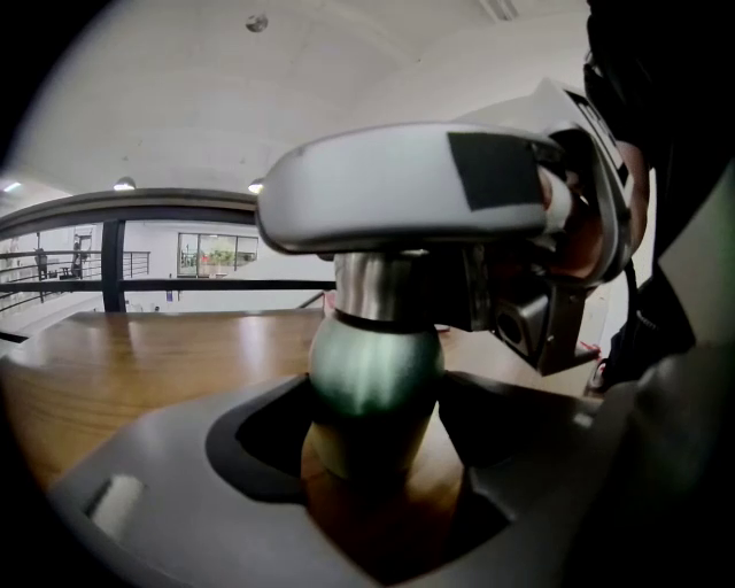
> Any idea how far pixel 262,332 is from pixel 269,348, in cm? Reply in plain English.
The straight-line distance between pixel 262,332 and pixel 269,348 is 6.4 cm.
> Is pixel 221,343 located more distant from the camera compared to pixel 262,332? Yes or no?
no
> For this image, determine the depth of pixel 269,348. Give it in cm. Reply in plain English.
The camera depth at pixel 269,348 is 21.9 cm.
> Estimate the real-world distance between pixel 298,353 and pixel 260,184. Give it in cm. Reply in plain English.
The vector from pixel 298,353 to pixel 260,184 has a length of 379.3 cm.
